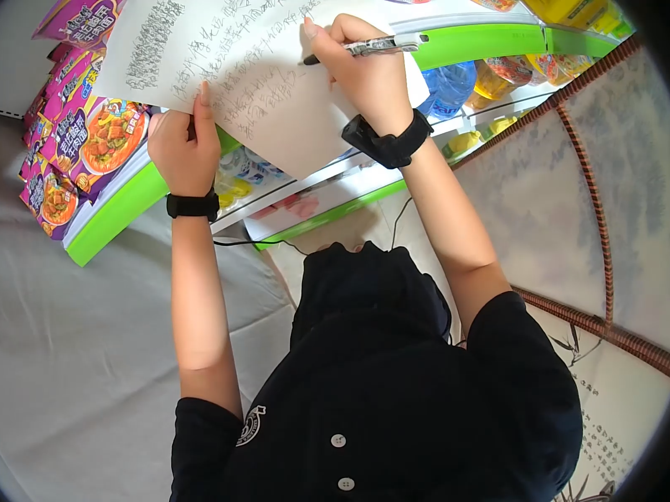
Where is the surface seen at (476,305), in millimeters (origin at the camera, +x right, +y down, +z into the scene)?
(163, 62, 257)

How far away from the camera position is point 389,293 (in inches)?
16.76

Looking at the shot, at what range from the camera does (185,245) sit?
246 mm

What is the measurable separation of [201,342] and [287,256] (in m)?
1.13

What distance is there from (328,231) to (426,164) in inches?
45.79

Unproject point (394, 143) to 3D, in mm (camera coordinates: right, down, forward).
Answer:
(54, -94, 209)

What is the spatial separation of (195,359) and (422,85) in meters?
0.43

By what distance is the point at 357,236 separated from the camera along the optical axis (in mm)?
1353

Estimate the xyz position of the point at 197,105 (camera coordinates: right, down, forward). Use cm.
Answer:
(-12.2, -13.4, 18.1)

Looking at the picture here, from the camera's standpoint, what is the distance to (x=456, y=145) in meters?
0.98

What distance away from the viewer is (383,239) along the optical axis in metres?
1.34

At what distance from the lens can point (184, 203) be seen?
0.23m

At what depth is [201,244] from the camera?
0.849 feet

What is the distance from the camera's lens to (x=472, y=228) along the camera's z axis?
0.873ft

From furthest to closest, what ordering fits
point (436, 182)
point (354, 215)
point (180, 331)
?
point (354, 215)
point (180, 331)
point (436, 182)

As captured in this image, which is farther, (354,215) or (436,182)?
(354,215)

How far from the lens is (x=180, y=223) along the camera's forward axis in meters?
0.24

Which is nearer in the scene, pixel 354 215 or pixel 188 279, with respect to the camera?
pixel 188 279

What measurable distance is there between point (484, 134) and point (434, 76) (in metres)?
0.88

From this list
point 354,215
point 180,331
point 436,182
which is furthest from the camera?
point 354,215

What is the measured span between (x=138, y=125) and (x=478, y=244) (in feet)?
1.35

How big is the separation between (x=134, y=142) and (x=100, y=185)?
0.09 meters

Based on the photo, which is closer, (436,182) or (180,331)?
(436,182)
